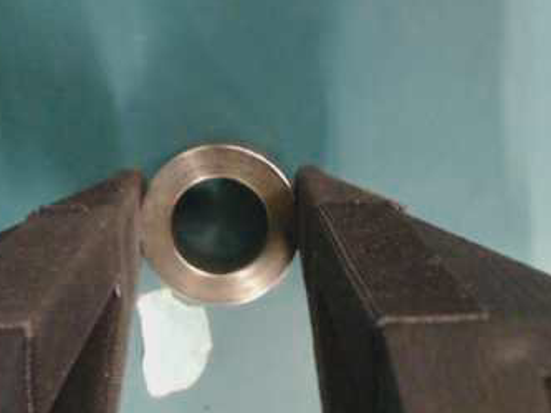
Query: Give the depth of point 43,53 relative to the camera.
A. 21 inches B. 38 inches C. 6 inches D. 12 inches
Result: C
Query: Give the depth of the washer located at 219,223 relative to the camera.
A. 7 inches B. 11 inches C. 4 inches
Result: A
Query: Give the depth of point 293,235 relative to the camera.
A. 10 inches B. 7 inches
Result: B
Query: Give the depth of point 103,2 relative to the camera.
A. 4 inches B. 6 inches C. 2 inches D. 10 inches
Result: B
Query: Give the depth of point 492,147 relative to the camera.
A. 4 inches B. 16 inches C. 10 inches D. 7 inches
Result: D
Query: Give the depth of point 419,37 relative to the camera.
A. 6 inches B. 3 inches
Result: A
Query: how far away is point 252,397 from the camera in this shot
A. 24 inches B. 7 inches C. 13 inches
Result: B
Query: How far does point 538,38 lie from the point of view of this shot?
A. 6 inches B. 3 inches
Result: A
